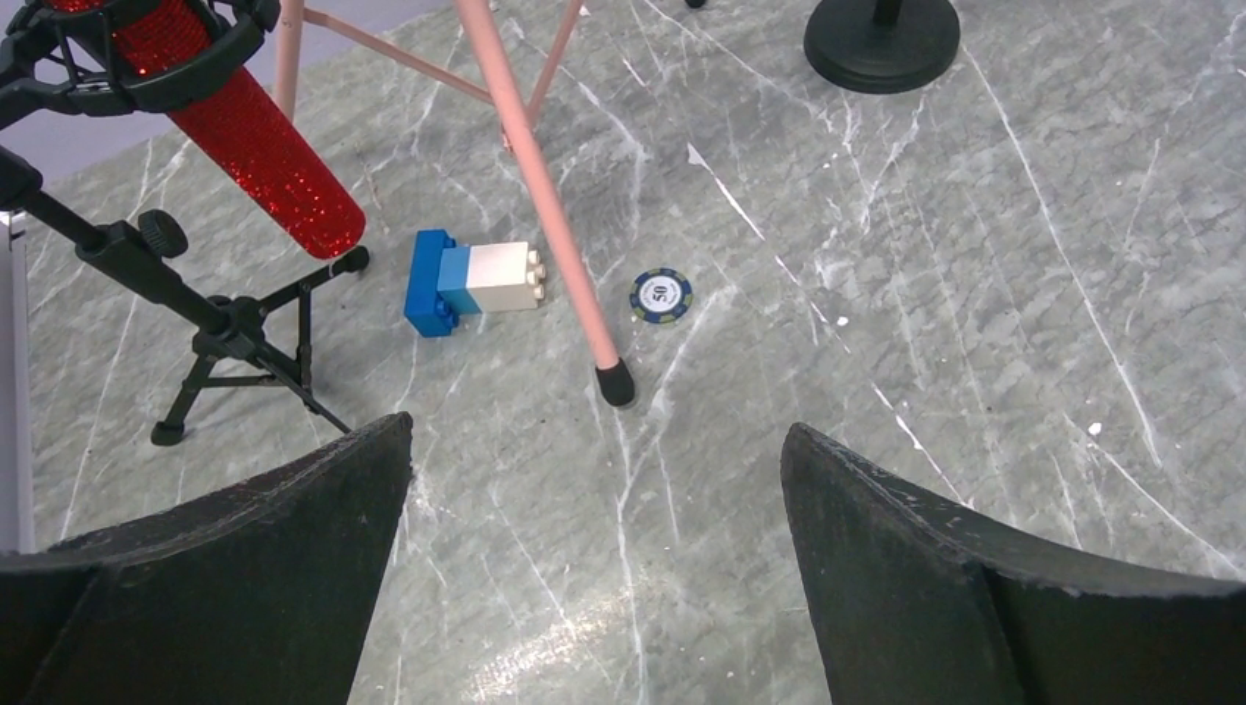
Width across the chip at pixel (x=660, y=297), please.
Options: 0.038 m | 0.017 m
0.038 m
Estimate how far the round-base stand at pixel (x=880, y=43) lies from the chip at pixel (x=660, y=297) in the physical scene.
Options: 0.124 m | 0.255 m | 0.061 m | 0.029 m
0.255 m
